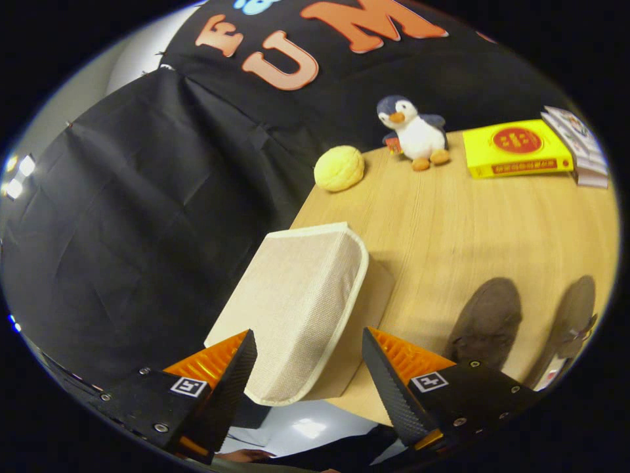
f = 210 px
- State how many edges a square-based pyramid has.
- A square-based pyramid has eight edges.
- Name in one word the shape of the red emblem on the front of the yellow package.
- Oval
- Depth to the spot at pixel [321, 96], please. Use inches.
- roughly 27.1 inches
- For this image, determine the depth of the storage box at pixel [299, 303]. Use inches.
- roughly 9.2 inches
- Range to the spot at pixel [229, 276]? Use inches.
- roughly 36.3 inches
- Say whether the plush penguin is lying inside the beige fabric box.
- No, the plush penguin is sitting on the wooden table.
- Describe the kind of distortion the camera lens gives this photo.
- The photo has a strong wide-angle fisheye look, with curved edges and dark corners.
